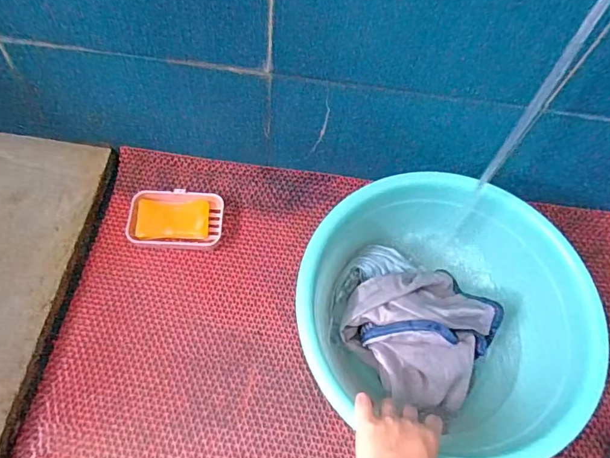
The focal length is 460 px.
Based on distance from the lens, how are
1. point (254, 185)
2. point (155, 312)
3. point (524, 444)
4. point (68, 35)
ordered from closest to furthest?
1. point (524, 444)
2. point (68, 35)
3. point (155, 312)
4. point (254, 185)

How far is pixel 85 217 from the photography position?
2.142 feet

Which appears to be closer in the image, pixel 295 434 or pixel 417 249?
pixel 295 434

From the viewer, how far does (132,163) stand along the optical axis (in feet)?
2.257

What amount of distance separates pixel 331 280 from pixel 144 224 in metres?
0.283

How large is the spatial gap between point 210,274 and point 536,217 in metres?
0.426

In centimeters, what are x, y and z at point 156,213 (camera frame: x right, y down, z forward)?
(-21.4, -2.2, 65.9)

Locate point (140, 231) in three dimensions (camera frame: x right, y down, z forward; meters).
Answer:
(-0.235, 0.004, 0.655)

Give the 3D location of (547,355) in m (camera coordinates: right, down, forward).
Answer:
(0.285, 0.148, 0.560)

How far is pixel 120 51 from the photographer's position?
58.1 cm

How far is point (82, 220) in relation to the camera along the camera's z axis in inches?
25.53

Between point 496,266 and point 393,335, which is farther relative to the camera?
point 496,266

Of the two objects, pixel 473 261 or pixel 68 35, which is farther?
pixel 473 261

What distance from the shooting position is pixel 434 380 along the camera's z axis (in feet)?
1.814

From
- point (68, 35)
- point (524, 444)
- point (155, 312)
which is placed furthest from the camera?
point (155, 312)

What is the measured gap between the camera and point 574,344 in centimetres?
53.1

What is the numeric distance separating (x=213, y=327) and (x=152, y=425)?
13.7 centimetres

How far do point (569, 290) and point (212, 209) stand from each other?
469mm

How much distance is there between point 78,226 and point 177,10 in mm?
324

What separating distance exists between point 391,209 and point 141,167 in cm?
37.5

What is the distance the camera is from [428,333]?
1.736ft

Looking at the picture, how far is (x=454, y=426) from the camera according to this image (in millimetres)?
558

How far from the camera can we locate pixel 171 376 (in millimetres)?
594
